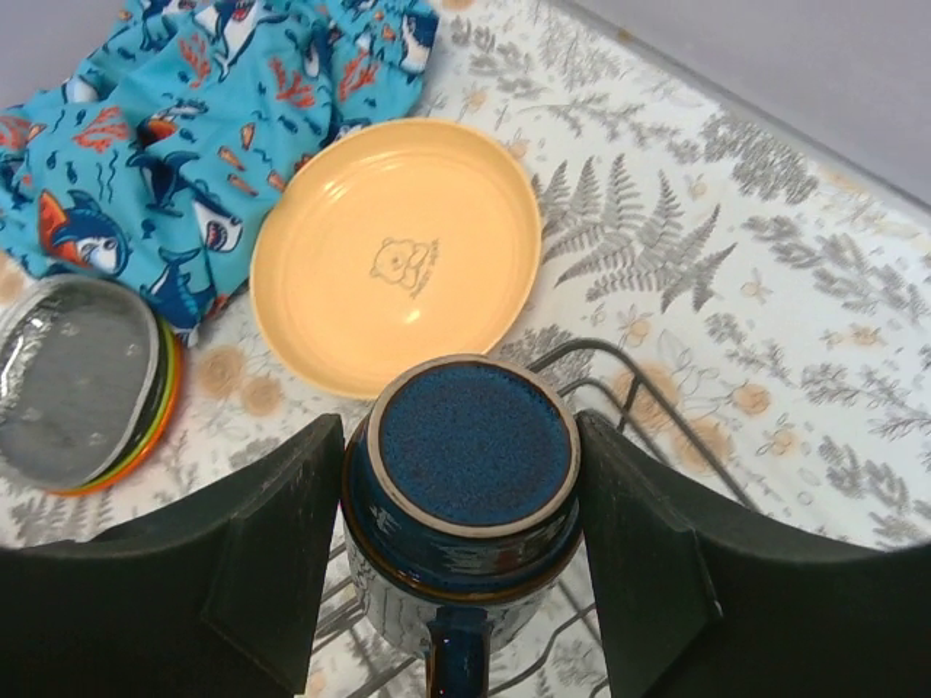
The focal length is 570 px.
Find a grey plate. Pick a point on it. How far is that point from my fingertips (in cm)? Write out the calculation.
Where the fingertips would meet: at (460, 428), depth ~ 14.9 cm
Grey plate: at (79, 341), depth ~ 41.2 cm
Ahead = object depth - fingertip depth = 41.2 - 14.9 = 26.3 cm
Right of the fingertips ~ -28.1 cm
Down from the fingertips ~ -3.0 cm
Straight-line distance = sqrt(ahead**2 + right**2 + down**2) = sqrt(26.3**2 + (-28.1)**2 + (-3.0)**2) = 38.6 cm
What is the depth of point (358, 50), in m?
0.433
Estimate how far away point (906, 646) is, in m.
0.043
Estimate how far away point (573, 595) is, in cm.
30.9
